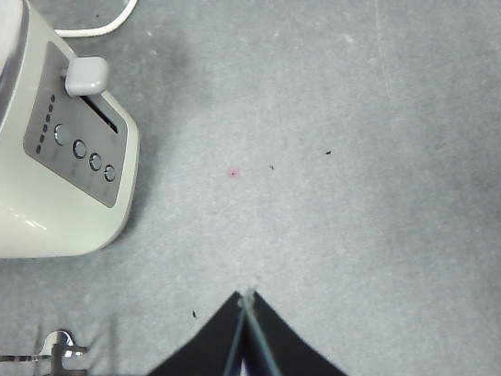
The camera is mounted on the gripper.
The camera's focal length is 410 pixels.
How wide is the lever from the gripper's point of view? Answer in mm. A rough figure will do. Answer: The lever: about 29 mm.
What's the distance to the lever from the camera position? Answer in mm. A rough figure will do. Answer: I'd say 277 mm.
